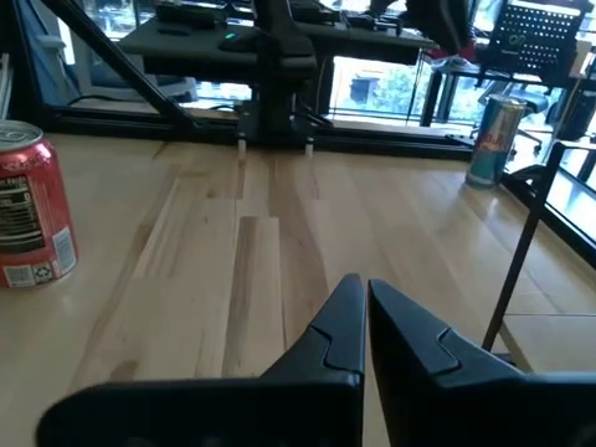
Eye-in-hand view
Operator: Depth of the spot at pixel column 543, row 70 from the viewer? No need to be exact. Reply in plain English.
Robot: From where the picture was taken, the spot at pixel column 543, row 70 is about 219 centimeters away.
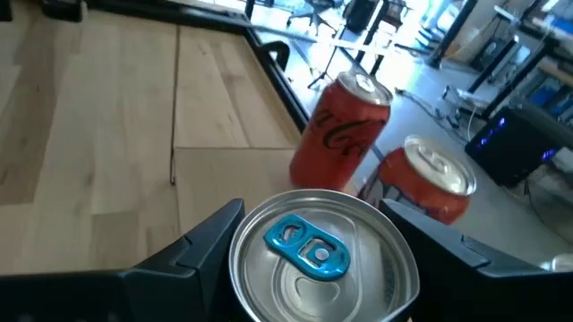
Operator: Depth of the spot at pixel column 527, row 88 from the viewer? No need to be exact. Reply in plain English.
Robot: From where the picture was taken, the spot at pixel column 527, row 88 is about 268 centimeters away.
